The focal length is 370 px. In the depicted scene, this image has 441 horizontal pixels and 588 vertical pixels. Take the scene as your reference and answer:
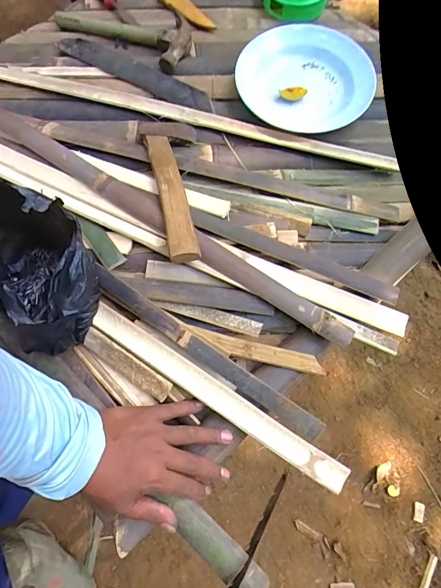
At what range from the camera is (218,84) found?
612 mm

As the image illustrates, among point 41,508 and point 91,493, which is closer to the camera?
point 91,493

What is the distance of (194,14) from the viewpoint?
2.219 ft

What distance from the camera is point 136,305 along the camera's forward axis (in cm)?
45.7

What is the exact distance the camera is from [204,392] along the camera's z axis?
0.43 m

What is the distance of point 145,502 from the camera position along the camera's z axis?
380 millimetres

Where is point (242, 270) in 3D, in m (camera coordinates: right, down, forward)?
(0.028, -0.030, 0.467)

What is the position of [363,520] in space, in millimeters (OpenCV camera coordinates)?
(388, 616, 1000)

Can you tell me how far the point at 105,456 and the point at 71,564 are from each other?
79.7 centimetres

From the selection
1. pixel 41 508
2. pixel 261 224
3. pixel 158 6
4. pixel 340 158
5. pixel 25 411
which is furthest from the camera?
pixel 41 508

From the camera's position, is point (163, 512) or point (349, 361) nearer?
point (163, 512)

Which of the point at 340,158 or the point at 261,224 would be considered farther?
the point at 340,158

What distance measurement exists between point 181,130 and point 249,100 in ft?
0.40

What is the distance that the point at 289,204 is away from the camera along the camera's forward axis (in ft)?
1.77

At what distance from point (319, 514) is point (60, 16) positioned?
50.59 inches

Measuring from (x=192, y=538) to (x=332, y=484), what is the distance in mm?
157

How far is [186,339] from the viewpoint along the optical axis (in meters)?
0.44

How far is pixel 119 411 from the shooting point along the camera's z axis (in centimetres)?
40.6

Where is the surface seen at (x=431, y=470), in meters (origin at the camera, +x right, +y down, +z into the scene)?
(0.610, 0.509, 1.063)

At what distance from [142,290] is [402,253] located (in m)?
0.35

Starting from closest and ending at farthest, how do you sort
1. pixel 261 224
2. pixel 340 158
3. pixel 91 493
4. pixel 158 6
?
pixel 91 493
pixel 261 224
pixel 340 158
pixel 158 6

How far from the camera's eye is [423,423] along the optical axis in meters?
1.09

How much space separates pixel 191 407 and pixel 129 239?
23.0 cm
